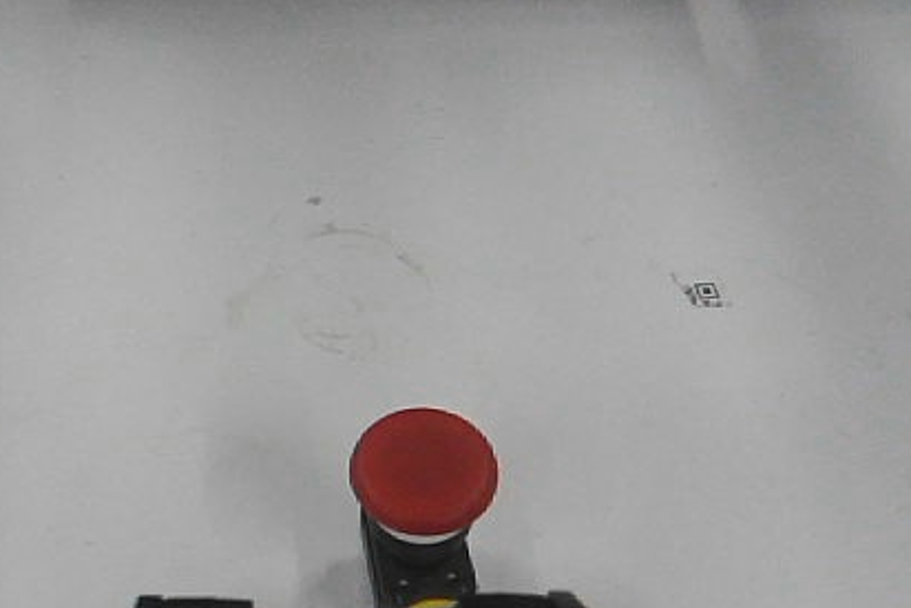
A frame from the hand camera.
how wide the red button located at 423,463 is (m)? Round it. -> 0.04 m
